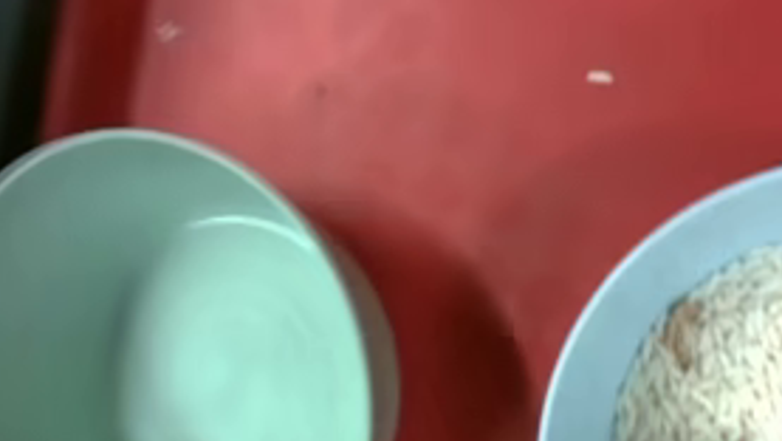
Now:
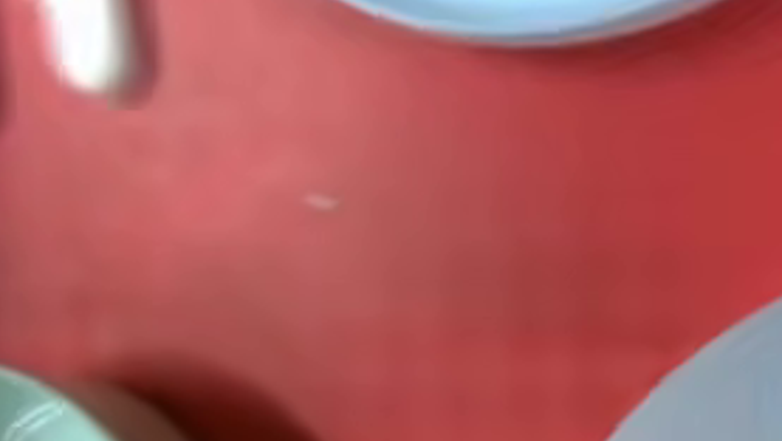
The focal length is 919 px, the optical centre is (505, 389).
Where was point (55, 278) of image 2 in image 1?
[265, 81]
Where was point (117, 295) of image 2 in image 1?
[332, 118]
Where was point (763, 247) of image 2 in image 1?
out of view
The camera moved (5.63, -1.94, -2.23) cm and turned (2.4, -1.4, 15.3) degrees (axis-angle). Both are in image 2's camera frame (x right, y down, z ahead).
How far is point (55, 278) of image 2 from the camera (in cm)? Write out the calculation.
Same point in image 1: (265, 81)
Lens distortion: small
With the camera's turn undone = (265, 81) rotated by (-2.4, 1.4, -15.3) degrees = (225, 194)
Disparity in x = 225 - 55 = 170 px
Pixels from centre = 225 - 505 = -280 px
Depth = (focal length * move right - pixels from centre * move ahead) / disparity = (919 * 5.63 - (-280) * (-2.23)) / 170 = (5173.97 - 624.4) / 170 = 4549.57 / 170 = 26.8 cm
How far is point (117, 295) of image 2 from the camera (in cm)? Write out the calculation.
Same point in image 1: (332, 118)
Lens distortion: small
With the camera's turn undone = (332, 118) rotated by (-2.4, 1.4, -15.3) degrees = (297, 211)
Disparity in x = 297 - 117 = 180 px
Pixels from centre = 297 - 505 = -208 px
Depth = (focal length * move right - pixels from centre * move ahead) / disparity = (919 * 5.63 - (-208) * (-2.23)) / 180 = (5173.97 - 463.84) / 180 = 4710.13 / 180 = 26.2 cm
